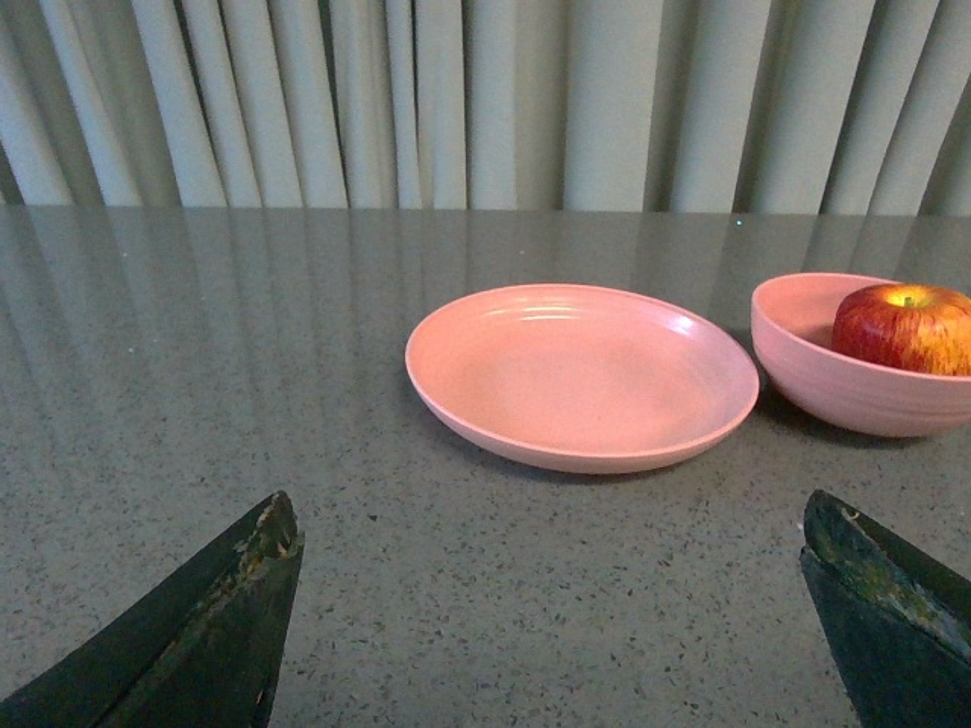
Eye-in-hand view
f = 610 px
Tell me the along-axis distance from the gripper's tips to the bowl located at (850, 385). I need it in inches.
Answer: 6.7 in along the approach axis.
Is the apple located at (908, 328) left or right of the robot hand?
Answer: For the apple located at (908, 328), it's right.
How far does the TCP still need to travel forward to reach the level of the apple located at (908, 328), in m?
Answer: Roughly 0.200 m ahead of the tips.
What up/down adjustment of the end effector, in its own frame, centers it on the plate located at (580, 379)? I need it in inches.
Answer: The gripper should go 4.6 in down.
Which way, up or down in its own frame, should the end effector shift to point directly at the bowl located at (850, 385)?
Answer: In the gripper's frame, the vertical direction toward the bowl located at (850, 385) is down.
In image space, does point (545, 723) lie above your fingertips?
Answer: No.
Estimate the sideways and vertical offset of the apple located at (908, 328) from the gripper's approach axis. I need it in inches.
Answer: It's 8.2 in right and 2.5 in down in the gripper's frame.
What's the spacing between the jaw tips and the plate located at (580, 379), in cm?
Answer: Something like 26.8 cm.
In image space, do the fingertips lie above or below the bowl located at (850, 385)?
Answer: In the image, the fingertips are below the bowl located at (850, 385).
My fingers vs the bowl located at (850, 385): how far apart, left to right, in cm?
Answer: About 16.7 cm right, I think.
